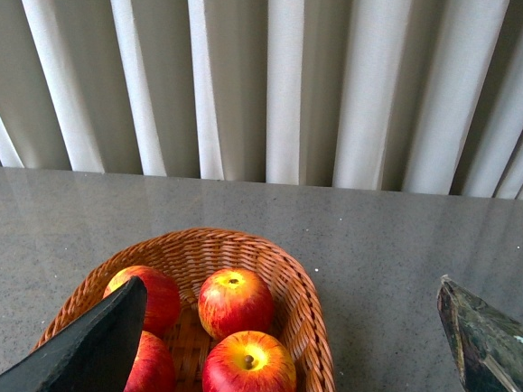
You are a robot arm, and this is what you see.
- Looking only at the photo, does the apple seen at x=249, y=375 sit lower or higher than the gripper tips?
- lower
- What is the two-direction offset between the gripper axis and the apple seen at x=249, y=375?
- 1 inch left and 6 inches down
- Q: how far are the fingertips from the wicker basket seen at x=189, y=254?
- approx. 13 inches
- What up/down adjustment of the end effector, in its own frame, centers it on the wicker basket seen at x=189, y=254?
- 7 inches down
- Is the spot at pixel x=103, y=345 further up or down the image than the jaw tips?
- down
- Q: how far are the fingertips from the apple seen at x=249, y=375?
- approx. 7 inches
